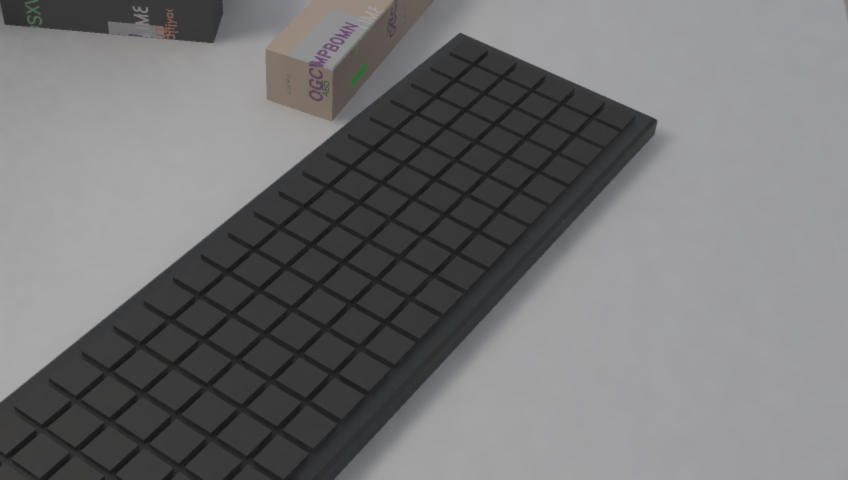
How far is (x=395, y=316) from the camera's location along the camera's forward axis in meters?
0.587

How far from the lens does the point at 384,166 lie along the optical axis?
65.7cm

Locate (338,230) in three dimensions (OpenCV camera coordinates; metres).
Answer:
(-0.041, -0.005, 0.621)

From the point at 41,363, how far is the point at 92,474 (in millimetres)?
81

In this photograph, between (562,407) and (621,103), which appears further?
(621,103)

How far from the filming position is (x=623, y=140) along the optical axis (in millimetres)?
690

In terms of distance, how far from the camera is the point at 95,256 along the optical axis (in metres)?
0.622

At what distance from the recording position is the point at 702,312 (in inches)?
24.42

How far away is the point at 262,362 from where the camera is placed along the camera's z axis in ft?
1.831

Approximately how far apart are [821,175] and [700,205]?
0.076 meters

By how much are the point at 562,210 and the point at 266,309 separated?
0.161m

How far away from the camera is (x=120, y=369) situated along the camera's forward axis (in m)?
0.550

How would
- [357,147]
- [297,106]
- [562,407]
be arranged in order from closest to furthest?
[562,407] < [357,147] < [297,106]

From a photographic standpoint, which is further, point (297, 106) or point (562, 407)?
point (297, 106)

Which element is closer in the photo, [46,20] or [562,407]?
[562,407]

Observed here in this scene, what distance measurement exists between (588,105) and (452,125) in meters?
0.078

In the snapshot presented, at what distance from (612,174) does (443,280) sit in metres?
0.129

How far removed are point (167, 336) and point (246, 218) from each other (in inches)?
3.24

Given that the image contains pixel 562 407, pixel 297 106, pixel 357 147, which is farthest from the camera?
pixel 297 106

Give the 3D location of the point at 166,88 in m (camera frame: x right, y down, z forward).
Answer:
(-0.143, -0.084, 0.721)

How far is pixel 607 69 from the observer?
76.0 cm

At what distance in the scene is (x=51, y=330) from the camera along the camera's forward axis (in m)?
0.586

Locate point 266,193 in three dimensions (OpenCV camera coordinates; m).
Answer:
(-0.078, -0.023, 0.641)
